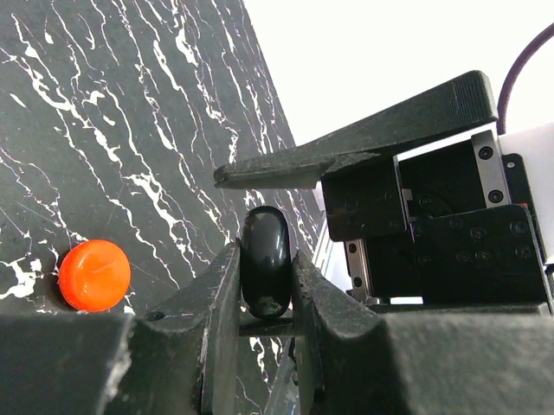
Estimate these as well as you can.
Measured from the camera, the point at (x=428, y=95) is 144 mm away.
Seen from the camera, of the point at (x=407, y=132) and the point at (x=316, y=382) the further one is the point at (x=407, y=132).
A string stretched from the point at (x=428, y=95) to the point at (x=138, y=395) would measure 151 mm.
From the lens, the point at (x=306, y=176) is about 167 mm away.
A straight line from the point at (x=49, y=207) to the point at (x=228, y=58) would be 351 mm long.
